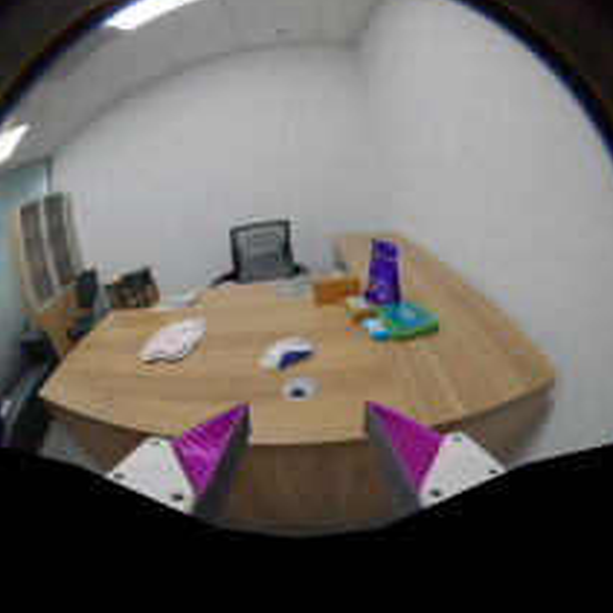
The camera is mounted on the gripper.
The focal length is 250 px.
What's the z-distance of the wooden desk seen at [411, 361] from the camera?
20.3 inches
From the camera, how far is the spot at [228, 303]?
35.1 inches
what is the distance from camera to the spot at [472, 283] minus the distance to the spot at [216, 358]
9.6 inches
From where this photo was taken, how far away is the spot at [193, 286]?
86.3 inches
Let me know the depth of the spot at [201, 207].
74.6 inches
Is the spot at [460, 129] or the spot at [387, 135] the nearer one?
the spot at [460, 129]
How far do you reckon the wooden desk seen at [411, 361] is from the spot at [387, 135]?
62.9 inches
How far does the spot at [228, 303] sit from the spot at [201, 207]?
56.1 inches
